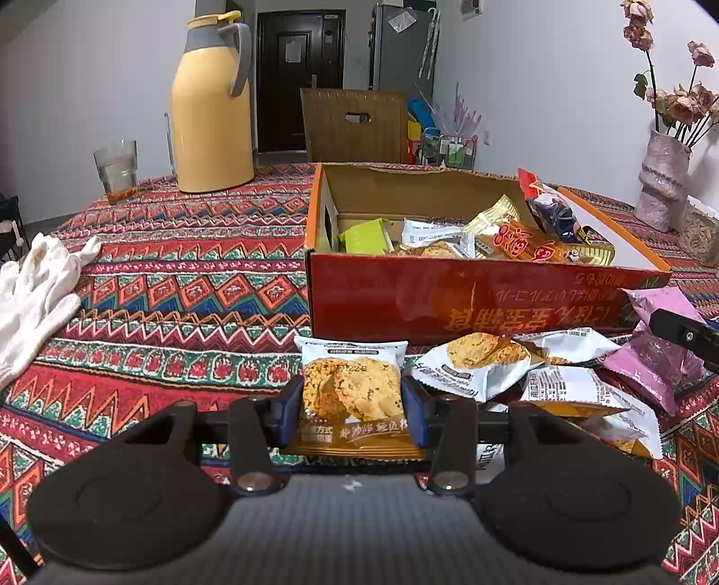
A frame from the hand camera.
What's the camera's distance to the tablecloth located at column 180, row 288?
The camera is 27.2 cm from the tablecloth located at column 180, row 288.
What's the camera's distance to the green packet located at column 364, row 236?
The camera is 29.7 cm from the green packet located at column 364, row 236.
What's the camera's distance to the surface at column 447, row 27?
The camera is 200.0 cm from the surface at column 447, row 27.
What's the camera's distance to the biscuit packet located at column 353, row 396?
The camera is 14.3 cm from the biscuit packet located at column 353, row 396.
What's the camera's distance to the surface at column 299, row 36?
The camera is 348.9 cm from the surface at column 299, row 36.
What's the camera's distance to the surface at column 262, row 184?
The camera is 53.3 cm from the surface at column 262, row 184.
